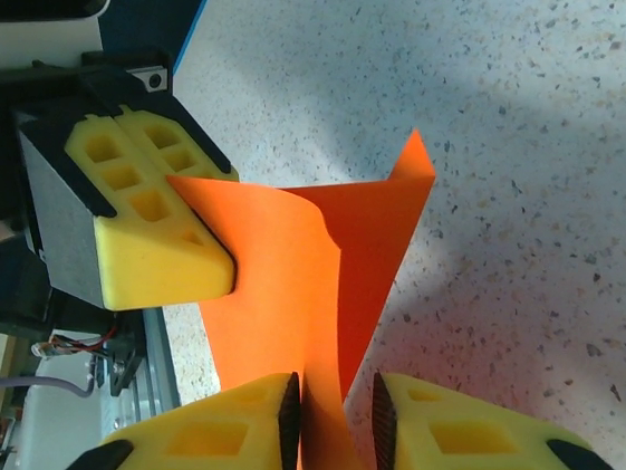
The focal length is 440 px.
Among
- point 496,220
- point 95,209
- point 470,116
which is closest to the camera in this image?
point 95,209

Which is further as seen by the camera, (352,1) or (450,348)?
(352,1)

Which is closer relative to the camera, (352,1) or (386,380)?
(386,380)

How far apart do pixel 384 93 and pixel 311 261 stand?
15.0 centimetres

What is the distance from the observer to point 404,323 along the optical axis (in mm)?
180

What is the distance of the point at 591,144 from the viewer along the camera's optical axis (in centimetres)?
13.6

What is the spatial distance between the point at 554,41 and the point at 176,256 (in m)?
0.152

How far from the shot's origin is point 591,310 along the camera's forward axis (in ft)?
0.408

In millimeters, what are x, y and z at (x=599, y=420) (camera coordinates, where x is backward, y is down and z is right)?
(-116, 51, 79)

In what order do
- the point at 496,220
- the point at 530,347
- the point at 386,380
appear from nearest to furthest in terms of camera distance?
the point at 386,380, the point at 530,347, the point at 496,220

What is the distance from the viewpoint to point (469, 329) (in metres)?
0.155

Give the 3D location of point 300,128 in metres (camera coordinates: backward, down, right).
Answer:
(-0.291, -0.070, -0.008)

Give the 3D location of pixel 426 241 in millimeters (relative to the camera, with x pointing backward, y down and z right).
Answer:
(-181, 3, 48)

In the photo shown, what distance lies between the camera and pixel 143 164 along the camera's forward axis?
13.2cm

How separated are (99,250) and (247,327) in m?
0.047

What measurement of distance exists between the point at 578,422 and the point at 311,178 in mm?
185

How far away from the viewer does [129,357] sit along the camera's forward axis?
42.4 centimetres

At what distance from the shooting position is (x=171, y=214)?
126 millimetres

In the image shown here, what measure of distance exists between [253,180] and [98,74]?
18.2 cm

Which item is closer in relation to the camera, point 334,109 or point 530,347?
point 530,347

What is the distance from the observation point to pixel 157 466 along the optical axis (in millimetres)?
59

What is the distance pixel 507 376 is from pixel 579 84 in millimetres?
102

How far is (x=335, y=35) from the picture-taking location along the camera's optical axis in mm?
286
